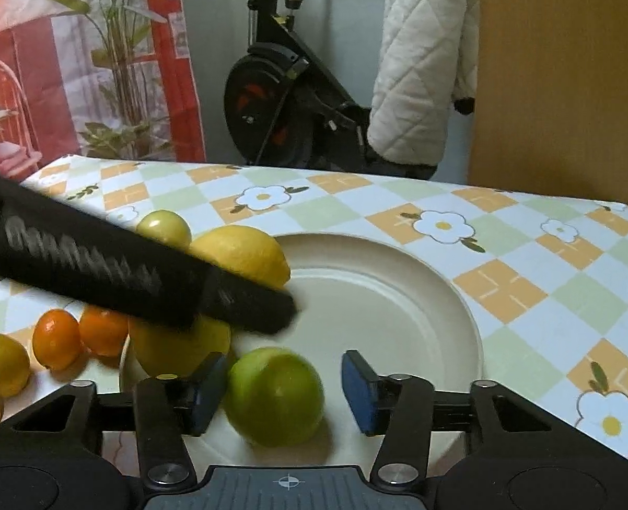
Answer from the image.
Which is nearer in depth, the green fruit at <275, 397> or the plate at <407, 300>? green fruit
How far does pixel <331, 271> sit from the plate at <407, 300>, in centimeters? 5.8
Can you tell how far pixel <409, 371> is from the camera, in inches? 7.8
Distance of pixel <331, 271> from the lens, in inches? 10.6
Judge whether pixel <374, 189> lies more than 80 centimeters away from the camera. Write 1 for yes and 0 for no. 0
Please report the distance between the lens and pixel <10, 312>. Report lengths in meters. 0.256
